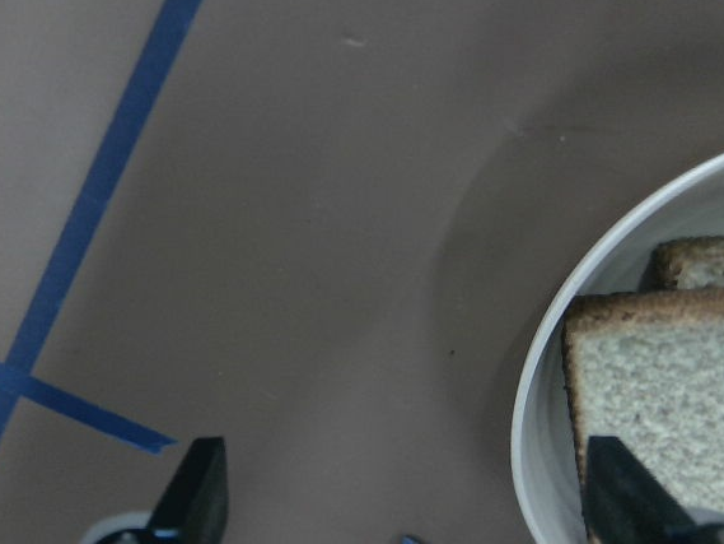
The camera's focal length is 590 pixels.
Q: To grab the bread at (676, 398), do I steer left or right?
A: right
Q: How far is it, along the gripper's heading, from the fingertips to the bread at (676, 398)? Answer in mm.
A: 20
